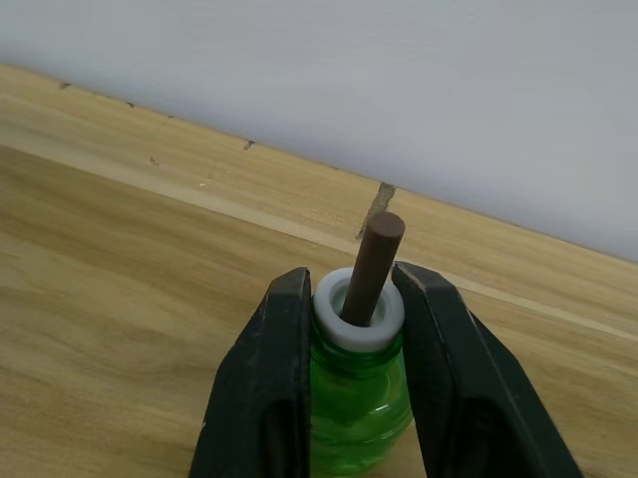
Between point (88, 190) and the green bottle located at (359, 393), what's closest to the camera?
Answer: The green bottle located at (359, 393).
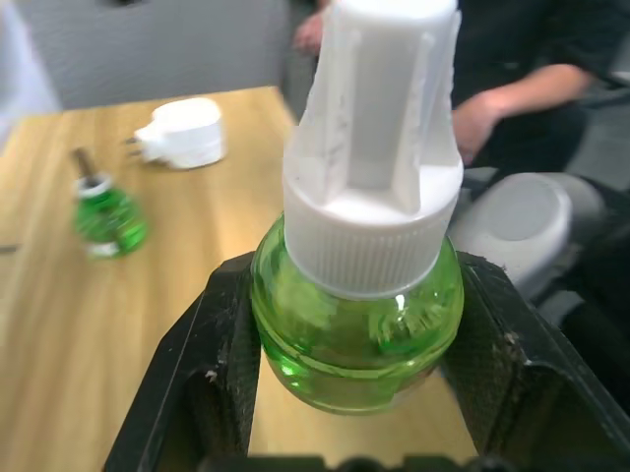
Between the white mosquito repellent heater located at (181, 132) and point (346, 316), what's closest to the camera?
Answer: Point (346, 316).
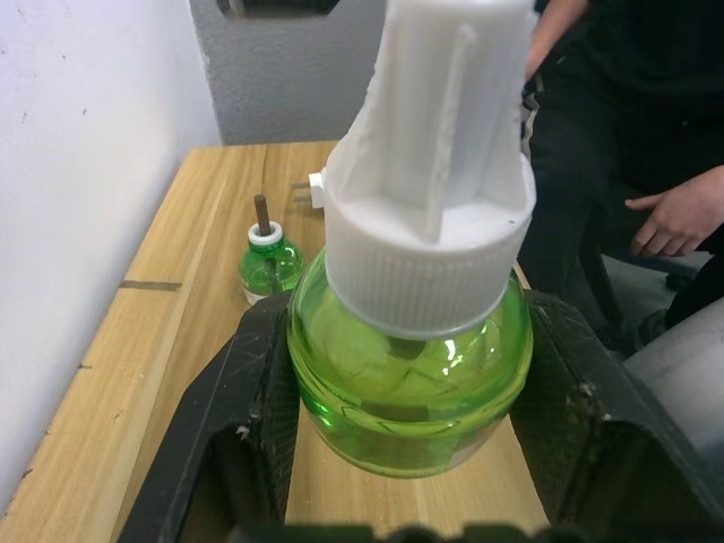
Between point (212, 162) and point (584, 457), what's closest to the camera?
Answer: Point (584, 457).
